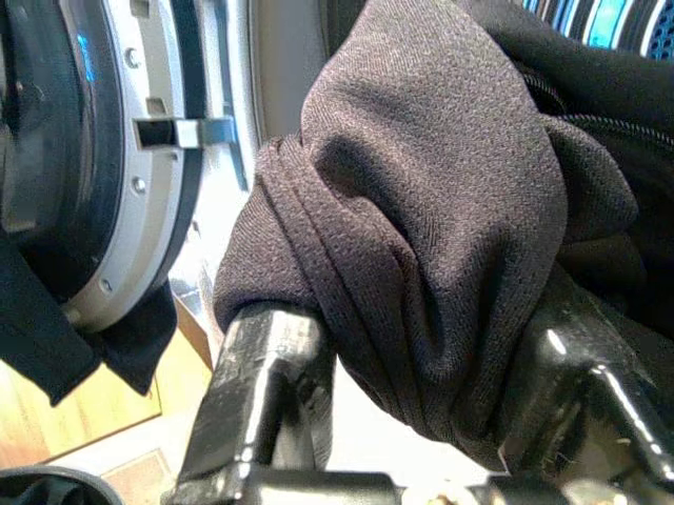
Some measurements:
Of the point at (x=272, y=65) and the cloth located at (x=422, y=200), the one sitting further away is the point at (x=272, y=65).
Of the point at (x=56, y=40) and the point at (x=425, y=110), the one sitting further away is the point at (x=56, y=40).
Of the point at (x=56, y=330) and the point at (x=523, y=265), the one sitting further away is the point at (x=56, y=330).
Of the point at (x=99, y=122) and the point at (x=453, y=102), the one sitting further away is the point at (x=99, y=122).
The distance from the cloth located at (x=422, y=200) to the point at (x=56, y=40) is 254 mm.
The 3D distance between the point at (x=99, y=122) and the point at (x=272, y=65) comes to 103 mm.
